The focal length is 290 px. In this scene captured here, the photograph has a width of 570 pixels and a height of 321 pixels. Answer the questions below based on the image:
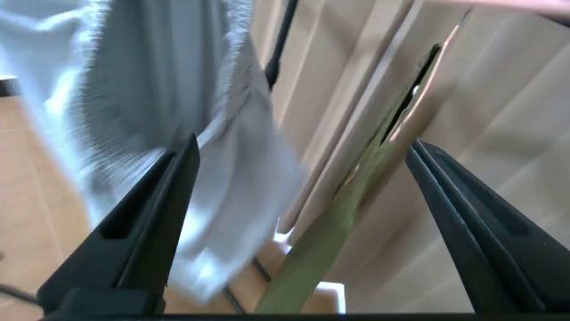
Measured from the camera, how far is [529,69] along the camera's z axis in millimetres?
445

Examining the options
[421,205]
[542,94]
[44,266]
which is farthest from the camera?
[44,266]

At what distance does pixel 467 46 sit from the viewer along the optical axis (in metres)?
0.486

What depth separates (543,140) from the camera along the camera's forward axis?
1.553 feet

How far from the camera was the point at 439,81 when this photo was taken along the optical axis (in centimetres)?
54.2

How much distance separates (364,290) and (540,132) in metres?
0.722

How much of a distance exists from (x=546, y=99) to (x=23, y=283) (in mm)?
1432

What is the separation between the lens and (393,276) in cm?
86.3

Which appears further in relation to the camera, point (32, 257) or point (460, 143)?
point (32, 257)

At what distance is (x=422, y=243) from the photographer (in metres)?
0.739

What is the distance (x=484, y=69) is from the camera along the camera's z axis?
0.485m

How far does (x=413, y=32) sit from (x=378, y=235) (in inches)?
21.43

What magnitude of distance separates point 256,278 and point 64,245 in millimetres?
704

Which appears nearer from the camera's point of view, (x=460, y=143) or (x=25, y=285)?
(x=460, y=143)

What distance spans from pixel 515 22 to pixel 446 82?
0.128 m

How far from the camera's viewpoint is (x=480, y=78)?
1.617ft

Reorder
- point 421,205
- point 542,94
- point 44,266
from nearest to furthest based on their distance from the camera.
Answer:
1. point 542,94
2. point 421,205
3. point 44,266

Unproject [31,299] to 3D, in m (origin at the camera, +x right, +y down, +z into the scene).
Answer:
(-0.788, 0.439, 0.907)

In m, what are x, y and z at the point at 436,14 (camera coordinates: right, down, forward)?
(0.266, -0.249, 0.497)

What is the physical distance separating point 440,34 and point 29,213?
1.431 meters

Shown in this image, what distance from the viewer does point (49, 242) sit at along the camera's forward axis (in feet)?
3.411

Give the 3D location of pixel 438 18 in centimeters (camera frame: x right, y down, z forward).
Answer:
(26.9, -24.3, 49.7)
